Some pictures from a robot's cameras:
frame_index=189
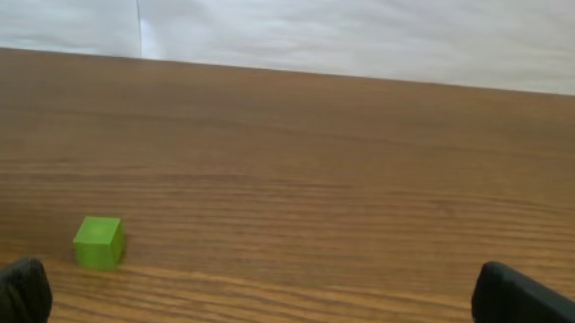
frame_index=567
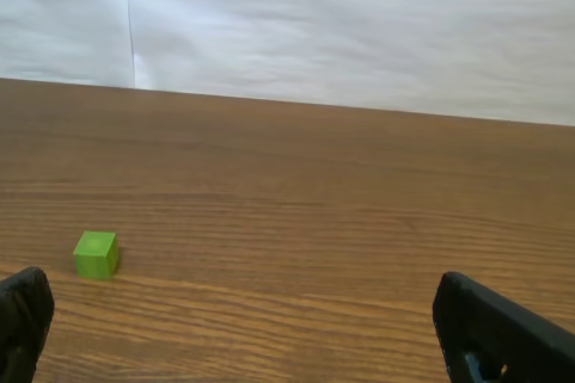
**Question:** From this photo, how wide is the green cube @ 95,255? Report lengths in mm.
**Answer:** about 33 mm

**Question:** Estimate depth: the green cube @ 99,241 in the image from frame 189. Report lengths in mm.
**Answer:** about 305 mm

